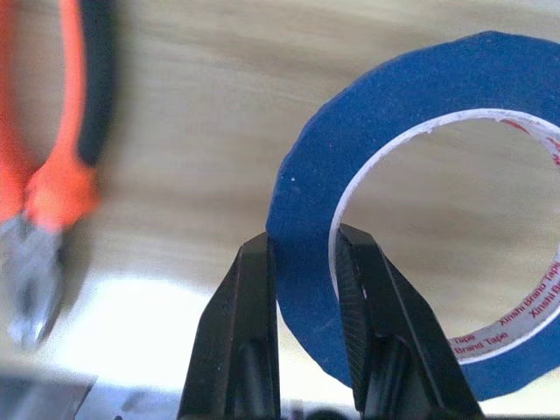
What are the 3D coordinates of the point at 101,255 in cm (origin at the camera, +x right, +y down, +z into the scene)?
(-6.9, 1.8, 13.6)

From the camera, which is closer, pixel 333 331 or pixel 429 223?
pixel 333 331

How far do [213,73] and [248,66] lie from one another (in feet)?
0.04

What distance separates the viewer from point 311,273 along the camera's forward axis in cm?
9.5

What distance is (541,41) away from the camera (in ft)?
0.28

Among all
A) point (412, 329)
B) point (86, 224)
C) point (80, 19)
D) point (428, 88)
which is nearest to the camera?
point (412, 329)

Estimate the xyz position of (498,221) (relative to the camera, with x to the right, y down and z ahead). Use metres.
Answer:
(0.092, 0.005, 0.140)

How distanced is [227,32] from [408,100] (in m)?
0.07

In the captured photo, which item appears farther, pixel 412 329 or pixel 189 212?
pixel 189 212

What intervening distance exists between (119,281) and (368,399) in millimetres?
110

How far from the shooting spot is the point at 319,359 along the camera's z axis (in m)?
0.10

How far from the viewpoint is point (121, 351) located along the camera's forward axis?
14.8 cm

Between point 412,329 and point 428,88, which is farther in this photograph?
point 428,88

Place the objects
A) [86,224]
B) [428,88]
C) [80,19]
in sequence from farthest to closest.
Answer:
[86,224]
[80,19]
[428,88]

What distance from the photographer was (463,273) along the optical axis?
0.15 m

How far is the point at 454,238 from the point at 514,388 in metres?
0.06

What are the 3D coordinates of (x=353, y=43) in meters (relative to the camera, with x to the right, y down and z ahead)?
(0.028, -0.060, 0.124)

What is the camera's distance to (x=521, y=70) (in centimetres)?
8.8

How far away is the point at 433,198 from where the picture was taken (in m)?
0.14

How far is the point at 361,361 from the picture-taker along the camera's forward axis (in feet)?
0.22

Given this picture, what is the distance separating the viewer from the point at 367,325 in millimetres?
65

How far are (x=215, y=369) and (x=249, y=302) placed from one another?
0.01m

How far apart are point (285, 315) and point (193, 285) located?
6.0 centimetres
